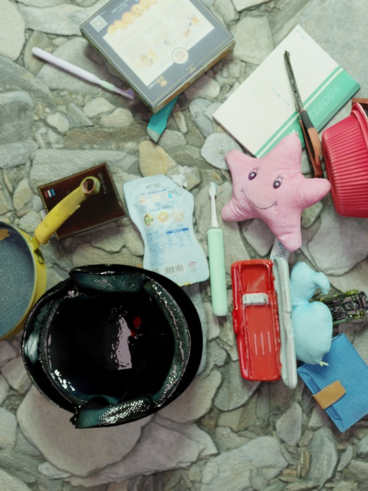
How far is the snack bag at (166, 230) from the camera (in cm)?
103.6
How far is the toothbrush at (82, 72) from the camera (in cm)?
104.1
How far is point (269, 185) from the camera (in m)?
0.965
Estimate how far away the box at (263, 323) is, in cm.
100.0
